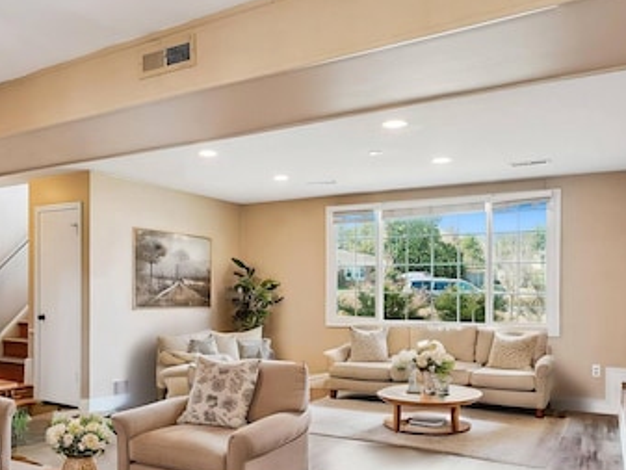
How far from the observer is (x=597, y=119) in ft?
14.7

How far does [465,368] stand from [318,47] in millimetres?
4617

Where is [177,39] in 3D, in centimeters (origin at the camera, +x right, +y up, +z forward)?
(-65, 91, 288)

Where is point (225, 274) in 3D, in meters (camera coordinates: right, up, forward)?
(-1.19, -0.54, 7.91)

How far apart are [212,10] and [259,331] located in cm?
505

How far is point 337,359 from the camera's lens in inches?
272

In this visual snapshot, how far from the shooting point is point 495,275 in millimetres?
6899

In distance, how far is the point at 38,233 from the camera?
6.30 metres

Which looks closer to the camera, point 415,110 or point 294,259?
point 415,110

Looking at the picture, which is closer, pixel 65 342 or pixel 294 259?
pixel 65 342

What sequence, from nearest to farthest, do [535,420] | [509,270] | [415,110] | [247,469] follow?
[247,469] < [415,110] < [535,420] < [509,270]

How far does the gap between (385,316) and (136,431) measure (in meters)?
4.62

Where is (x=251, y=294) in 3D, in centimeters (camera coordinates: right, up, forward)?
(-81, -78, 765)

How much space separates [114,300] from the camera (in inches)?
239

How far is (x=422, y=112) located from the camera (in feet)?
13.7

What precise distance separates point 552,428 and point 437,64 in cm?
414

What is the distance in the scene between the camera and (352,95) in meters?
2.93

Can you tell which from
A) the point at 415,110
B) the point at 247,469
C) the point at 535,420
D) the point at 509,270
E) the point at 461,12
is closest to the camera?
the point at 461,12

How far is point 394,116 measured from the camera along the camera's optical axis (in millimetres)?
4238

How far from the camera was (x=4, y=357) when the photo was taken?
6691mm

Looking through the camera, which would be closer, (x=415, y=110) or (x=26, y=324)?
(x=415, y=110)

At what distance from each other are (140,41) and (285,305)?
5.36m

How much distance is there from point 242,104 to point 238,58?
35cm
